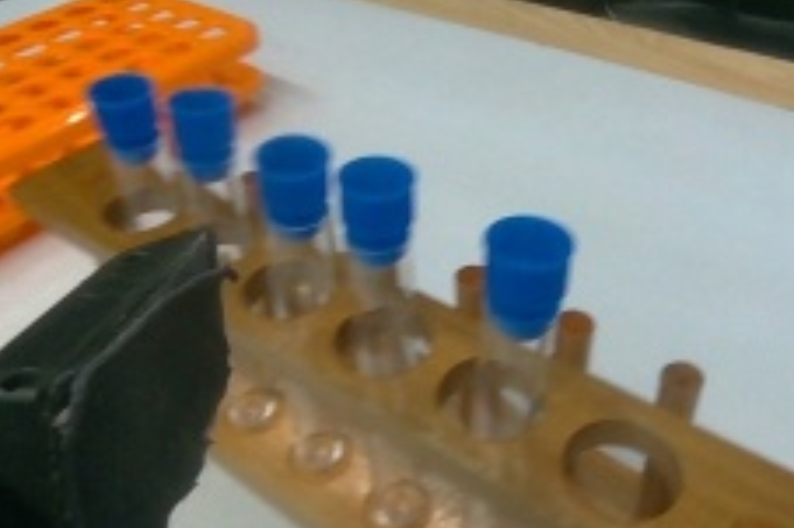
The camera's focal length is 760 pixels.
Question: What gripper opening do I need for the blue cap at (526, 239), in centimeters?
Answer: 1.3 cm

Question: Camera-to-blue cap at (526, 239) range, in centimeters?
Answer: 13.7 cm

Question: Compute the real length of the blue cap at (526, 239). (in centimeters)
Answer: 2.2 cm

